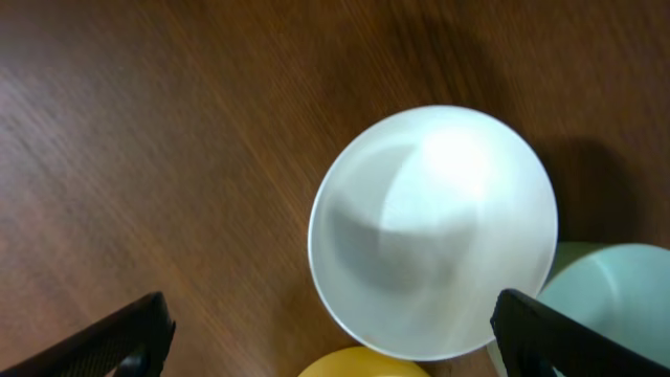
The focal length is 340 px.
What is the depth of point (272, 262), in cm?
19.7
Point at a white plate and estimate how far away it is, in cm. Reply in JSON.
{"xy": [433, 228], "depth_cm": 19.8}
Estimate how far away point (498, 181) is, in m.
0.175
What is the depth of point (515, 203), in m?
0.174
